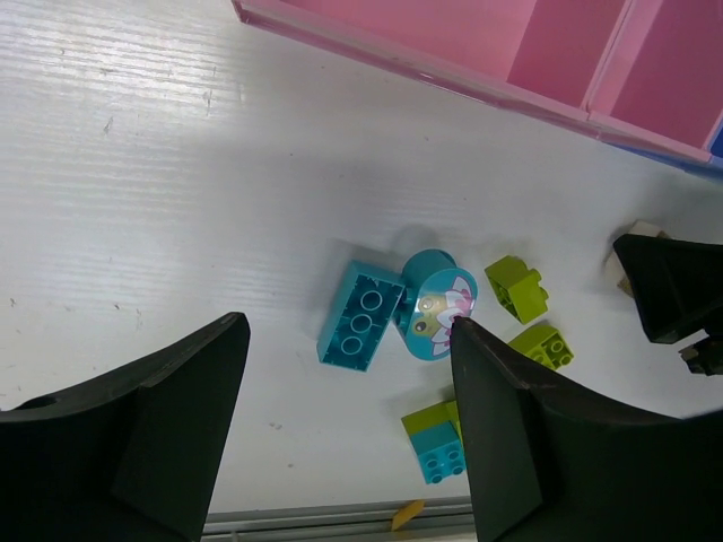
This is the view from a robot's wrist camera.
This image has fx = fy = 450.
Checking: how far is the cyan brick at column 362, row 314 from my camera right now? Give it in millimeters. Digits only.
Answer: 264
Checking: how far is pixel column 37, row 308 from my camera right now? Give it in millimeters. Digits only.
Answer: 243
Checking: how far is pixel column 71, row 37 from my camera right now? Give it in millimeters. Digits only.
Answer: 198
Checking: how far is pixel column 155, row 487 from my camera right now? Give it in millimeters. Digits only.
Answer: 86
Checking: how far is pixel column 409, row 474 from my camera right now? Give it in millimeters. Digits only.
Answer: 359
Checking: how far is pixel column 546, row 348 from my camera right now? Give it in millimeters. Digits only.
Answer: 313
